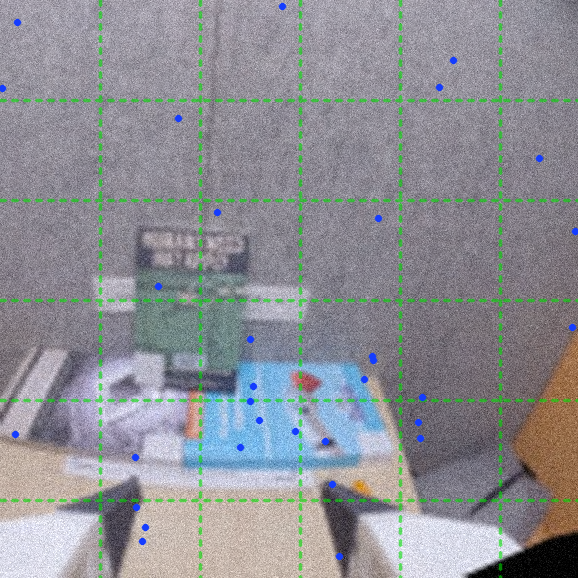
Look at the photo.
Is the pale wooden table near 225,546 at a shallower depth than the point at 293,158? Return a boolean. true
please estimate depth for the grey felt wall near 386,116 42.7 centimetres
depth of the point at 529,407 76.3 centimetres
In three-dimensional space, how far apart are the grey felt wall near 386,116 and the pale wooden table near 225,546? 52.4 centimetres
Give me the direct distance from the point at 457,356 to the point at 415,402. 11.8 centimetres
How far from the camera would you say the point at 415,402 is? 64.7 centimetres
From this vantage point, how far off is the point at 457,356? 61.9 centimetres
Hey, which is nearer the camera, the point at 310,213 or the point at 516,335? the point at 310,213
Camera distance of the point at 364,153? 44.4 centimetres
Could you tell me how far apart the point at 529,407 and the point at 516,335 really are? 29.3 centimetres
